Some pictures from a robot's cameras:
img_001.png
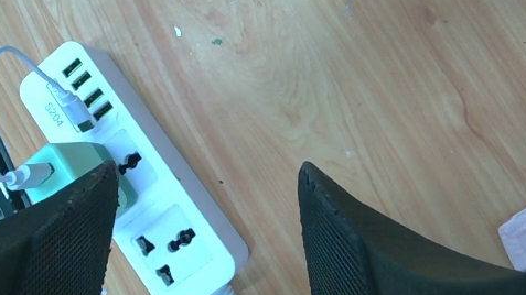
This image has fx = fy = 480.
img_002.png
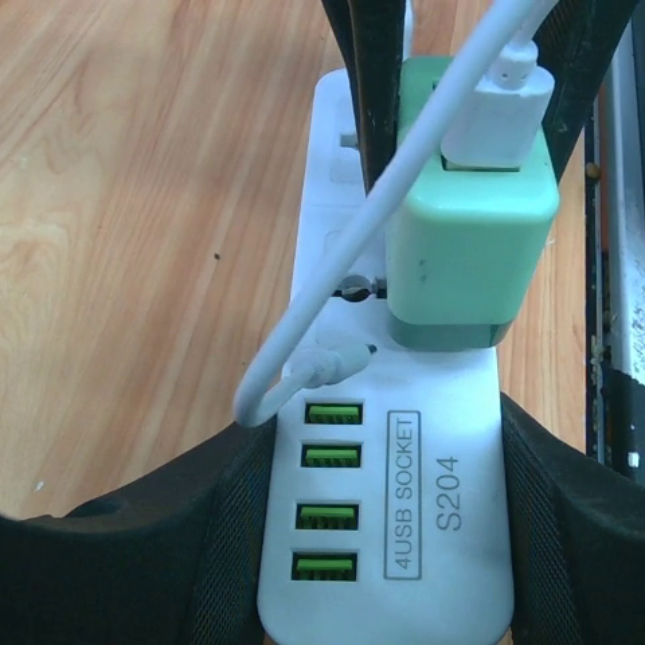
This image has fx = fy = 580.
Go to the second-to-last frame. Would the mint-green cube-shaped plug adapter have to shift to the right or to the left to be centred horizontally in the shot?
right

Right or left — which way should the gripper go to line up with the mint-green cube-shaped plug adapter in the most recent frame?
right

